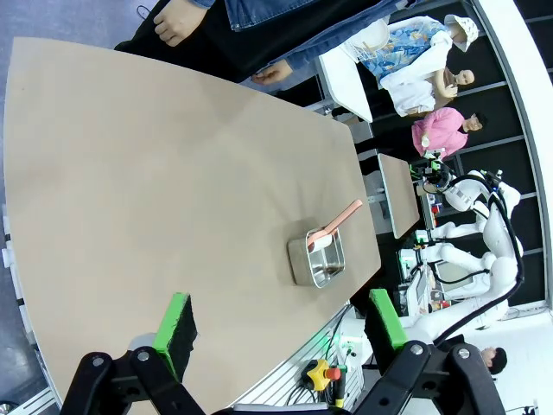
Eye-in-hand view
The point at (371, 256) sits 44.9 inches from the camera.
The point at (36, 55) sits 11.4 inches from the camera.
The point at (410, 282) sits 85.3 inches from the camera.
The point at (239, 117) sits 25.2 inches from the camera.
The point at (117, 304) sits 13.7 inches from the camera.
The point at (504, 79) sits 126.7 inches from the camera.
